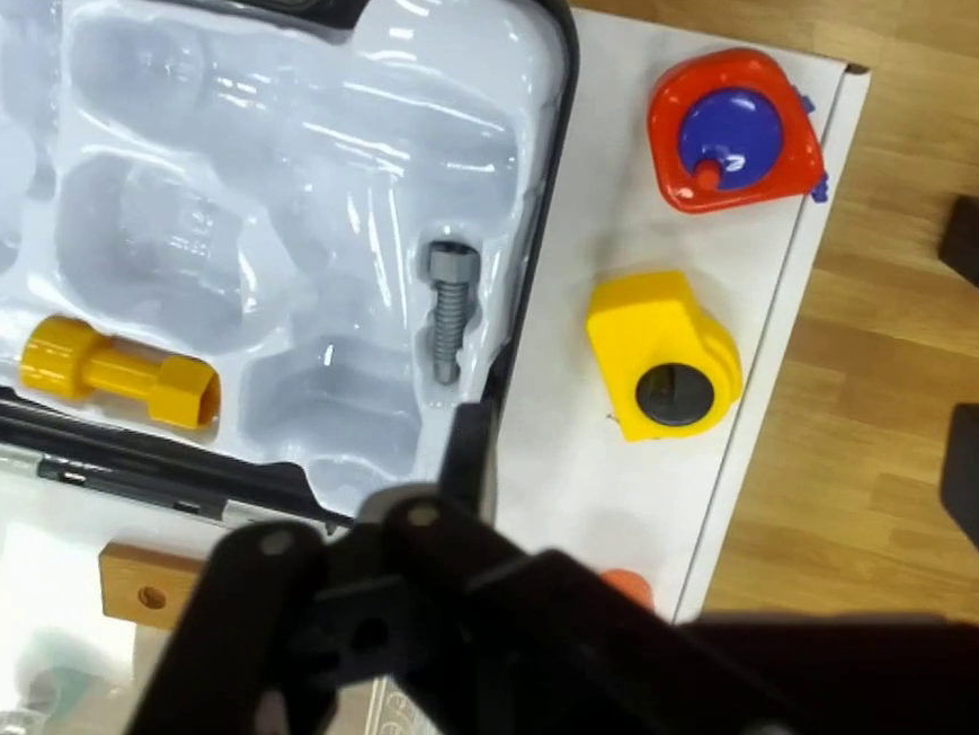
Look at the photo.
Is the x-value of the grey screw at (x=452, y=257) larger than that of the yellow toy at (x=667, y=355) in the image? no
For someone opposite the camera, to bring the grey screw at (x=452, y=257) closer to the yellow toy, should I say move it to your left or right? left
